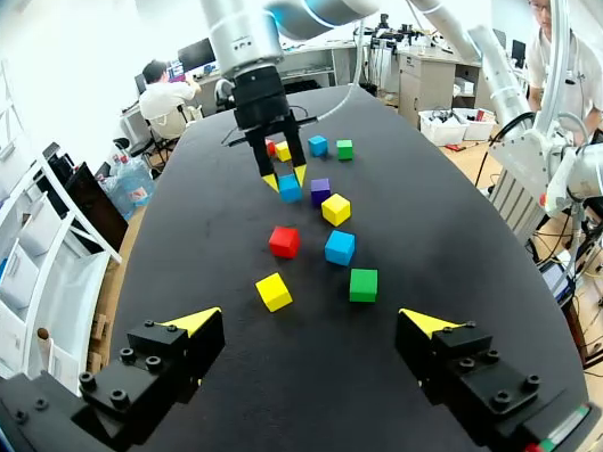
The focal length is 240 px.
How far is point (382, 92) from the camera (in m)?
2.46
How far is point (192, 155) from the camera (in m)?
0.60
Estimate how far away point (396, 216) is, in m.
0.35
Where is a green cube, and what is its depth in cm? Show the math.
Position in the image: (364, 279)
Endpoints: (363, 270), (363, 302)
Span in the image = 302 - 270 = 32 px
Physical span ≈ 3.7 cm
Distance from the camera = focal length × physical span / span in the image = 240 × 3.7 / 32 = 27.8 cm
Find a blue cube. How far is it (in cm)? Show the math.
Position in the image: (341, 243)
Endpoints: (335, 263), (344, 233)
Span in the image = √((344 - 335)² + (263 - 233)²) = 31 px
Physical span ≈ 4.1 cm
Distance from the camera = focal length × physical span / span in the image = 240 × 4.1 / 31 = 31.7 cm
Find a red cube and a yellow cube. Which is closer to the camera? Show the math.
Red cube: at (286, 237), depth ≈ 31.9 cm
Yellow cube: at (276, 296), depth ≈ 26.2 cm
Depths: 26.2 < 31.9
Answer: yellow cube
